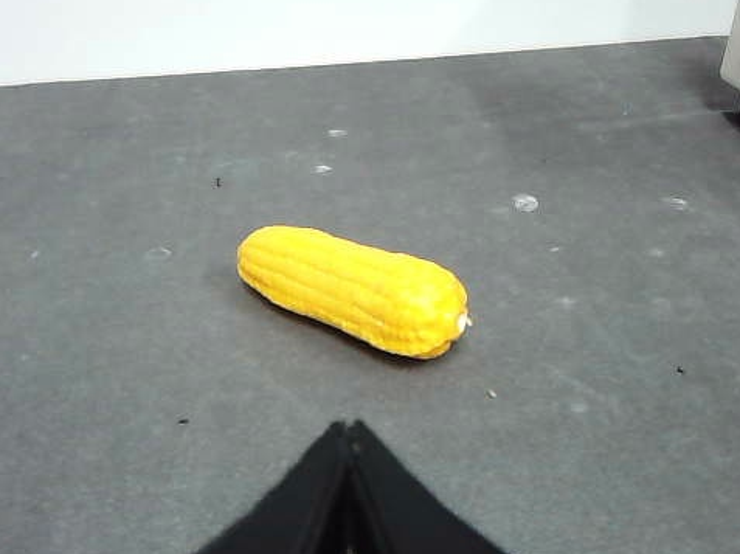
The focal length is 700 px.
1. Ranking the spot at pixel column 456, row 107 and the spot at pixel column 205, row 76 by distance from the camera, which comes out farther? Reply in plain English.
The spot at pixel column 205, row 76, by depth.
2. Checking: how far is the spot at pixel column 577, row 36 from my camera right now in metres? Reply in plain English.
Looks like 0.757 m.
3. Depth to the spot at pixel column 126, row 93, please. Answer in metres. Reply in plain English.
0.674 m from the camera.
4. From the camera, how far is the spot at pixel column 345, row 453 in metres? Reply in plain English.
It's roughly 0.112 m from the lens.
